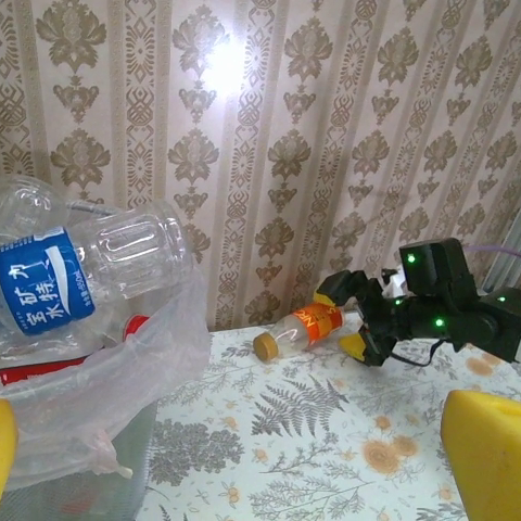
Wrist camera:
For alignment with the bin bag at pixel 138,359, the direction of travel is left.
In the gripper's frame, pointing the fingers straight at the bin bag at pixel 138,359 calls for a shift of 5.1 centimetres left and 9.7 centimetres down.
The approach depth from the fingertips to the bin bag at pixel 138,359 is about 13.9 centimetres.
